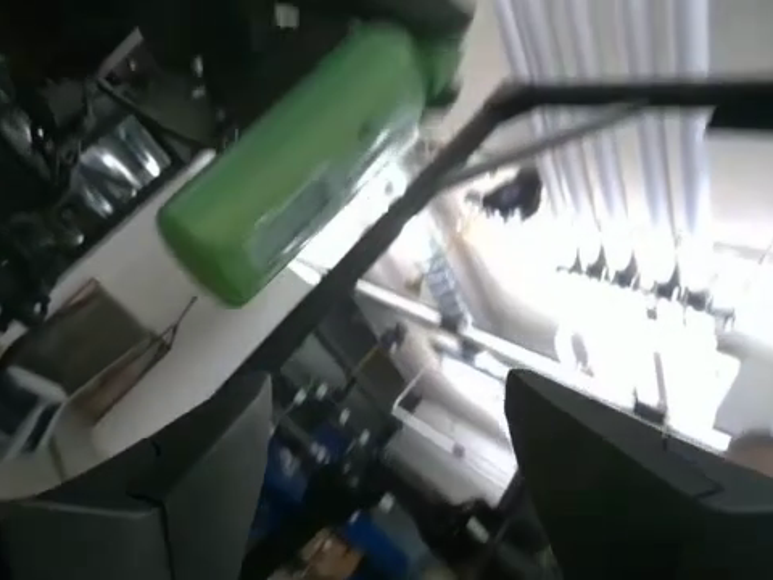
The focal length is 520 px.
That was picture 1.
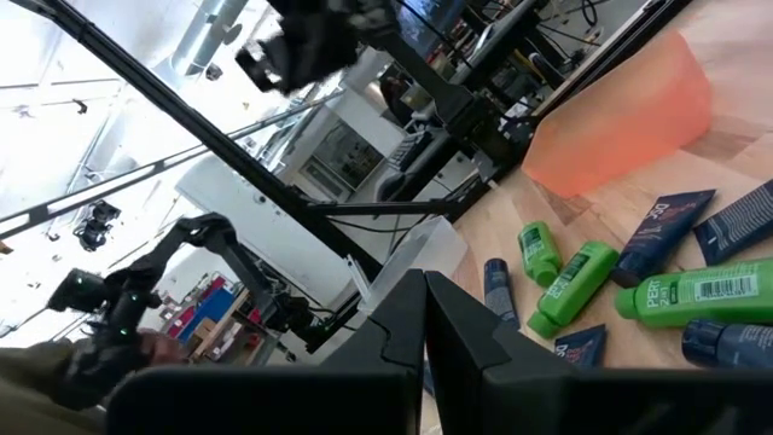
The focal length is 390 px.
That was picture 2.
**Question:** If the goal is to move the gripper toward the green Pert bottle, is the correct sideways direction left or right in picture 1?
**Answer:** left

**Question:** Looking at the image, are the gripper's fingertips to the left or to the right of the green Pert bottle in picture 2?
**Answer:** left

